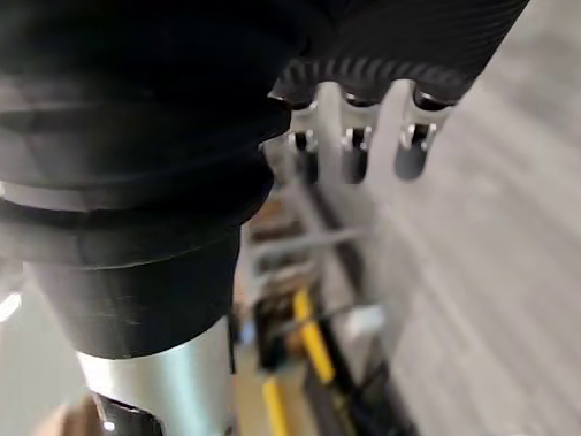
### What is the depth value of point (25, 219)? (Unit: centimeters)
6.3 cm

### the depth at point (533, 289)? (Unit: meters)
0.822 m

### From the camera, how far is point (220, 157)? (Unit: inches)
2.5 in

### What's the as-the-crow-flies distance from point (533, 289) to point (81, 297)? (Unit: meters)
0.997 m

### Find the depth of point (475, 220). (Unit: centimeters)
94.6 cm

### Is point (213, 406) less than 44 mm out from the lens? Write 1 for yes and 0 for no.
0

